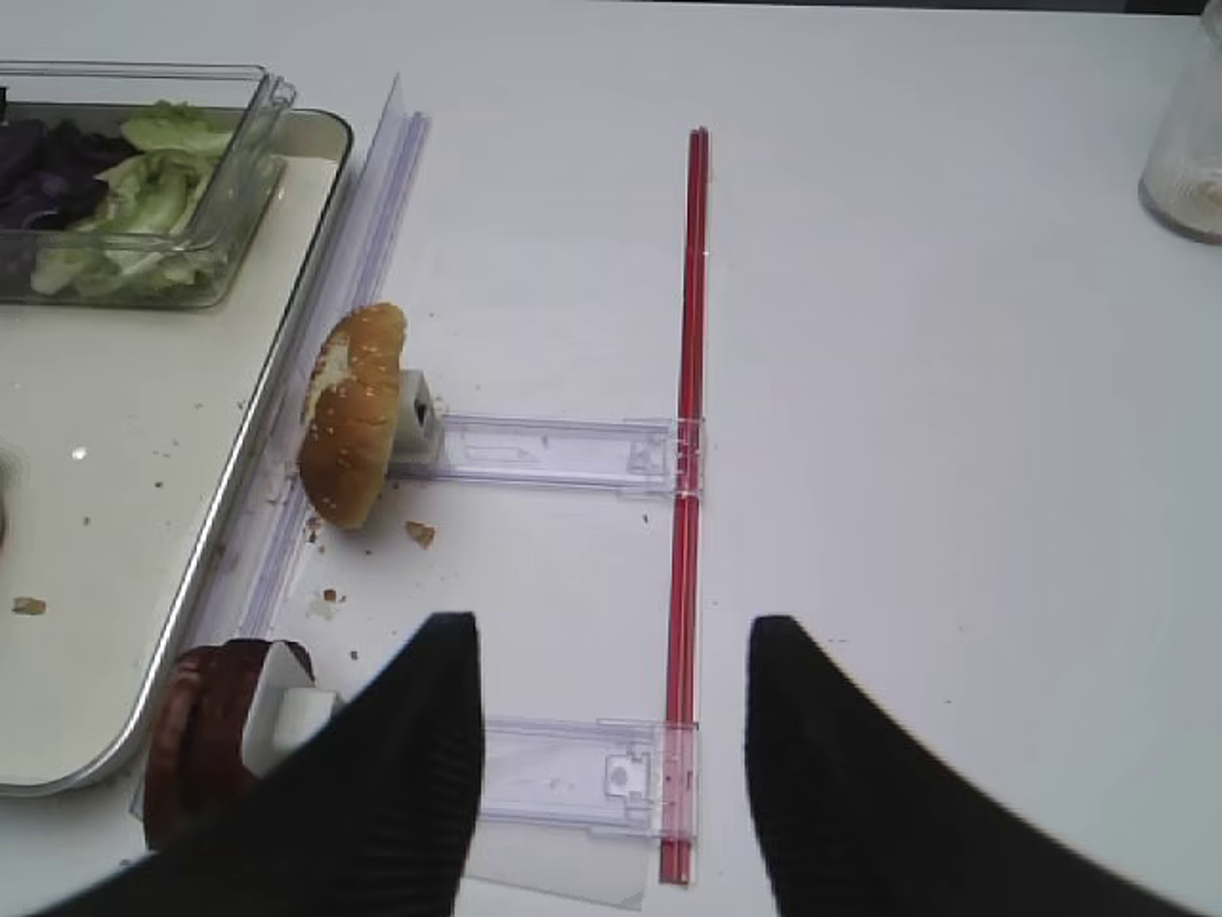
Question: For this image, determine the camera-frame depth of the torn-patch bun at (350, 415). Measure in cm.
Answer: About 33.4 cm.

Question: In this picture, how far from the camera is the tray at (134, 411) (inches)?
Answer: The camera is 16.6 in from the tray at (134, 411).

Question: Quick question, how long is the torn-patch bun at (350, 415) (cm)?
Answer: around 8.3 cm

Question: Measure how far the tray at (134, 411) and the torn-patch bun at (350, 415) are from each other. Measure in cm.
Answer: Approximately 14.9 cm.

